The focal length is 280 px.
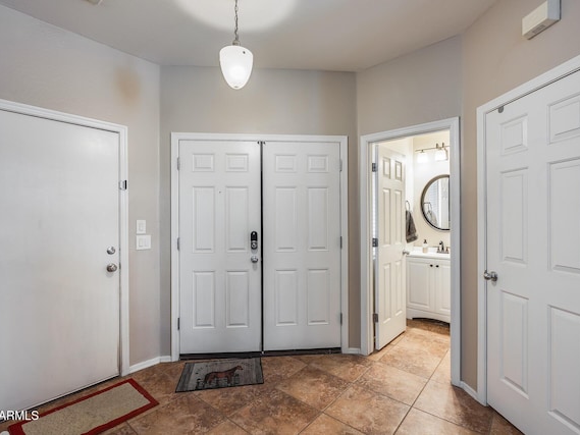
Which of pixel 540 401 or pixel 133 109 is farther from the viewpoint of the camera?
pixel 133 109

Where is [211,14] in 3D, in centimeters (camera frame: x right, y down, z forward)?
(-54, -139, 191)

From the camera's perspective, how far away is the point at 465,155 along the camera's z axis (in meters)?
2.10

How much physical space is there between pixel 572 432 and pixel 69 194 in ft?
11.0

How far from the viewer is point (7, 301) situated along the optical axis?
5.97ft

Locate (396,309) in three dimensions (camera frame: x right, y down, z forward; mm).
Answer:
(1143, 989, 2984)

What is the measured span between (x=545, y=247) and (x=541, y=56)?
3.42 feet

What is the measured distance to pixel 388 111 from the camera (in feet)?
8.19

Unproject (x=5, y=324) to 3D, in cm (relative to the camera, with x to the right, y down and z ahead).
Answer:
(-184, 69, 181)

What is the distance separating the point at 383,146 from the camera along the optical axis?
280 centimetres

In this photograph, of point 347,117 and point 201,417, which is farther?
point 347,117

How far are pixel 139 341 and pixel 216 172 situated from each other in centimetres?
164

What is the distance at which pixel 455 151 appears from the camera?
7.02 feet

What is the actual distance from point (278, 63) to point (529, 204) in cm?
221

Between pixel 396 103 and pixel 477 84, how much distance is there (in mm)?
630

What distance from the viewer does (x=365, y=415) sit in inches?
71.8

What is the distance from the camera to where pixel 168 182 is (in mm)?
2573

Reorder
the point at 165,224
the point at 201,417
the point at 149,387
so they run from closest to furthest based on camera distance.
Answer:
the point at 201,417 → the point at 149,387 → the point at 165,224

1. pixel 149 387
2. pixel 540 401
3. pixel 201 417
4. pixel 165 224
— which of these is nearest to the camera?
pixel 540 401

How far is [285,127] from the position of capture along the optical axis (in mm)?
2649

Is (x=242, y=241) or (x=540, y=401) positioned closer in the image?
(x=540, y=401)

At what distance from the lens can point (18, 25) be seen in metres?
1.86

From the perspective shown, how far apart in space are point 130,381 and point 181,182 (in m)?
1.69
